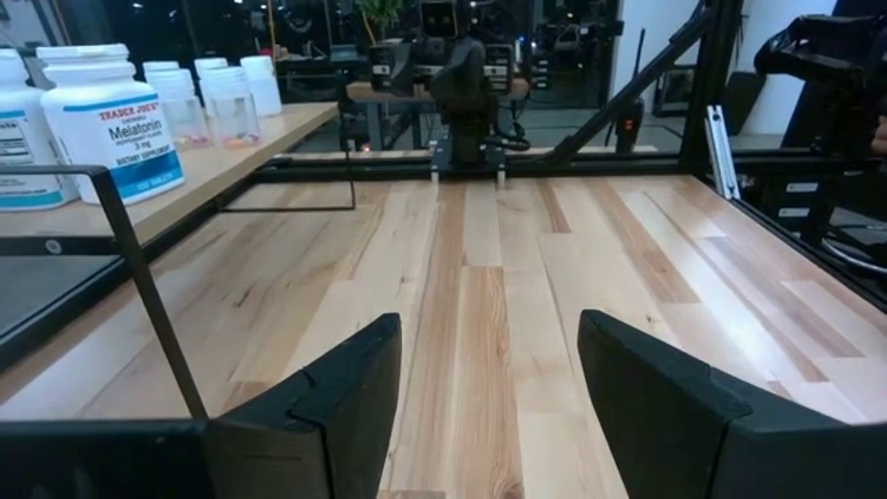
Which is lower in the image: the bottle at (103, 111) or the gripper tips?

the gripper tips

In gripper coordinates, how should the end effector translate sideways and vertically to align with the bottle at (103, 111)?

0.197 meters to the left, then 0.046 meters up

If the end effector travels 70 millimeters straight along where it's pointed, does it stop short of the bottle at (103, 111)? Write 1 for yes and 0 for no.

1

